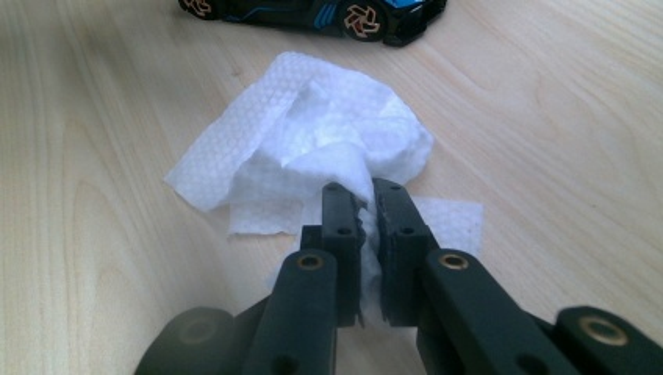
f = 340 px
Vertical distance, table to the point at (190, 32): 0.000 m
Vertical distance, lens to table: 0.109 m
